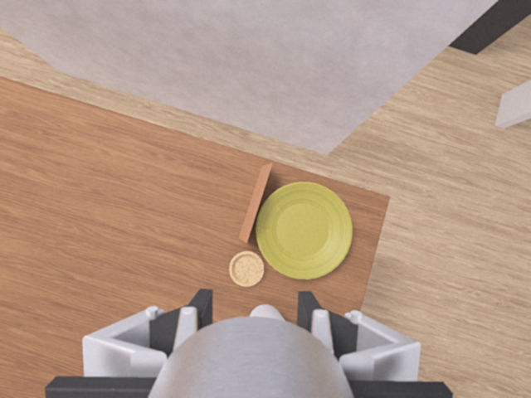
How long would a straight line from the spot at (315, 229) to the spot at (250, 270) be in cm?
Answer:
15 centimeters
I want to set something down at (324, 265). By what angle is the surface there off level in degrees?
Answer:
32 degrees
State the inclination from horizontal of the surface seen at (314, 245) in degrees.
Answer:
0 degrees
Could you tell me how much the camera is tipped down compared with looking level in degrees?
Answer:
85 degrees
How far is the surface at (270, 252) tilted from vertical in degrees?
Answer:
58 degrees
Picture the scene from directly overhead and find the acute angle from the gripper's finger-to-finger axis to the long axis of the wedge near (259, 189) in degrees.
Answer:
74 degrees
